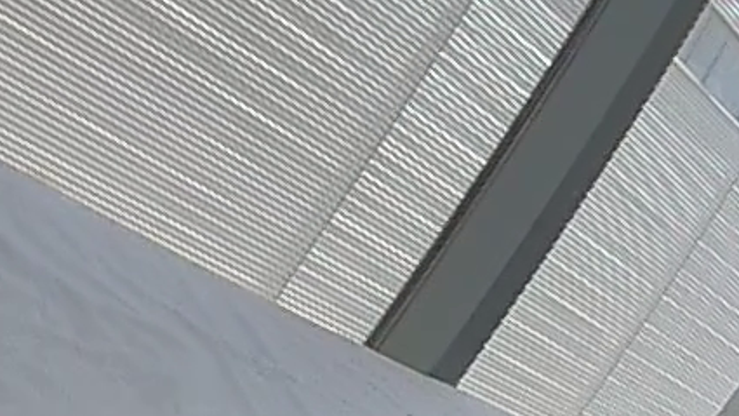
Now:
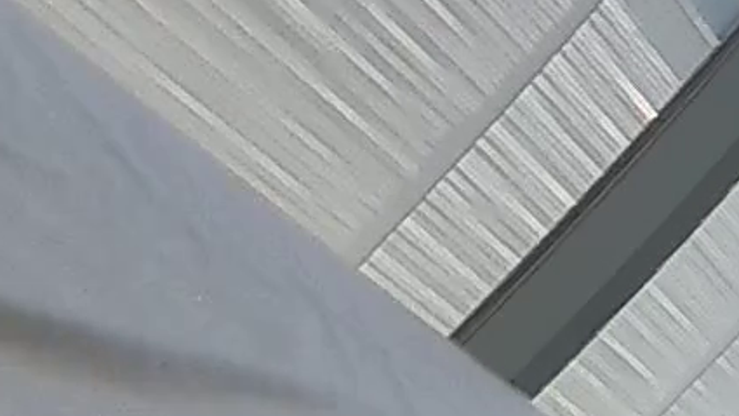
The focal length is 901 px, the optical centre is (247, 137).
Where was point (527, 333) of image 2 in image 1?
[461, 307]
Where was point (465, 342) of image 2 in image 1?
[386, 333]
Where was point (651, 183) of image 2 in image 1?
[552, 136]
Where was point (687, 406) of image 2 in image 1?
[634, 350]
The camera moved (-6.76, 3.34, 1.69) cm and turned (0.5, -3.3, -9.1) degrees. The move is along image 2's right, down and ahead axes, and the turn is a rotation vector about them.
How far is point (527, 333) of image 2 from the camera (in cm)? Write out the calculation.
Match in image 1: (461, 307)
Lens distortion: too large to triangulate
Depth ≈ 138.2 cm
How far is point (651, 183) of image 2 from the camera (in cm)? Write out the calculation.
Match in image 1: (552, 136)
Lens distortion: too large to triangulate
Depth ≈ 136.9 cm
